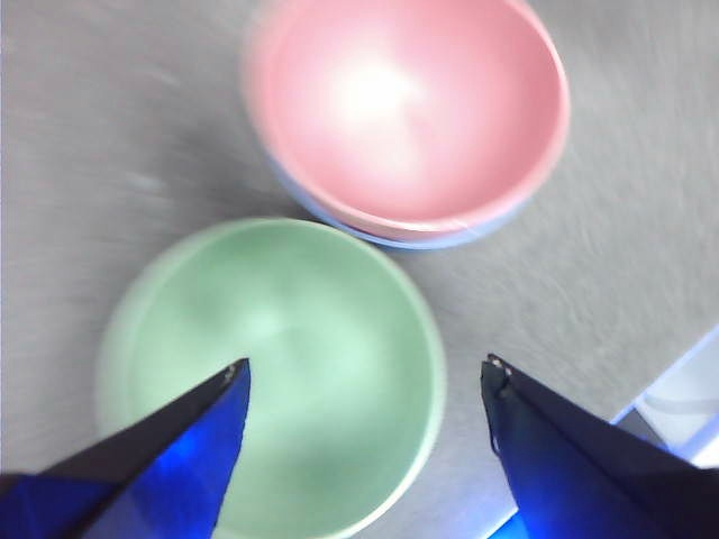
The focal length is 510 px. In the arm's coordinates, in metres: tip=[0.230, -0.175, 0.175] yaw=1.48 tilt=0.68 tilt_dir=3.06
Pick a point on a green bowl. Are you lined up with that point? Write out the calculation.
Green bowl: pixel (333, 326)
Spot straight below the gripper: (371, 410)
Offset right in the image: about -0.022 m
Offset up in the image: about 0.047 m
Image right, in the arm's axes = (cos(yaw), sin(yaw)) = (cos(1.48), sin(1.48)) = (0.091, 0.996)
Image up, in the arm's axes = (-sin(yaw), cos(yaw)) = (-0.996, 0.091)
Move = offset right * image right + offset up * image up = -0.022 * (0.091, 0.996) + 0.047 * (-0.996, 0.091) = (-0.049, -0.018) m
Goal = tip + move = (0.230, -0.175) + (-0.049, -0.018) = (0.181, -0.193) m
Length of the move = sqrt((-0.049)^2 + (-0.018)^2) = 0.052 m
Lined up (within 0.02 m)? 0.052 >= 0.02, so no
